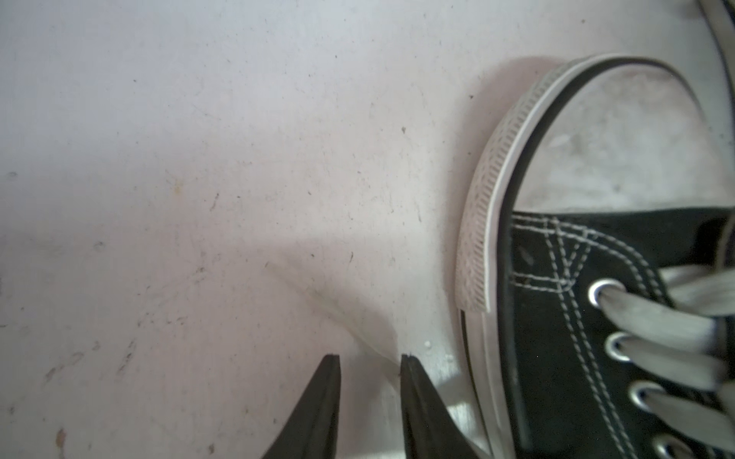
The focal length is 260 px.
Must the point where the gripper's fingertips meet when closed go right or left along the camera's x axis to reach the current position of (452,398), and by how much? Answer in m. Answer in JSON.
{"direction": "right", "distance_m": 0.034}

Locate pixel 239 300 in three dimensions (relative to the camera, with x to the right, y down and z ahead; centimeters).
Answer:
(-5.3, 2.9, 10.5)

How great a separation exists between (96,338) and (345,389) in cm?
10.0

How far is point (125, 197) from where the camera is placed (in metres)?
0.11

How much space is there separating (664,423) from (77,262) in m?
0.21

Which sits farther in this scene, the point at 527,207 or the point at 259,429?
the point at 259,429

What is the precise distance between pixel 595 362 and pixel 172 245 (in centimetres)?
15.6

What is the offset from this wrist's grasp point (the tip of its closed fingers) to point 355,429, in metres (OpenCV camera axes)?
(-0.006, 0.027, 0.008)

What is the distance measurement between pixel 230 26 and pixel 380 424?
173 millimetres

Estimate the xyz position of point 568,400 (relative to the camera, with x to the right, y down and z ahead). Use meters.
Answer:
(0.062, 0.051, 0.079)

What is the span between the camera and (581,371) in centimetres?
7.9

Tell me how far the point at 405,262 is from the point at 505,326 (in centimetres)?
4.2

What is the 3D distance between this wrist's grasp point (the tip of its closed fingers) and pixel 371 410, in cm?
2.2

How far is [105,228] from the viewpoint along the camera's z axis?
0.345 feet

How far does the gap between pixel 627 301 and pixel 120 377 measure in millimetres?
177

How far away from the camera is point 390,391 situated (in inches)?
4.14

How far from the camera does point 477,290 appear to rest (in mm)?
89

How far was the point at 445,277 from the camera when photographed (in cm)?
11.0

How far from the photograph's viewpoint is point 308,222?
0.357 feet

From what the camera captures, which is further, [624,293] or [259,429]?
[259,429]

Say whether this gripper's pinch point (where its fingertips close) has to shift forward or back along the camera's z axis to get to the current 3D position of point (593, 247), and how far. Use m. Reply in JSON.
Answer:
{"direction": "back", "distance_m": 0.018}

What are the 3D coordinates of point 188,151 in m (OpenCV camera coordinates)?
(-0.077, -0.029, 0.109)

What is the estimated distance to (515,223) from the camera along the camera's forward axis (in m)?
0.08

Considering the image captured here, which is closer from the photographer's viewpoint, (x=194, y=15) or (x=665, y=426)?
(x=665, y=426)

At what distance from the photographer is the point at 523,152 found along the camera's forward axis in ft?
0.27
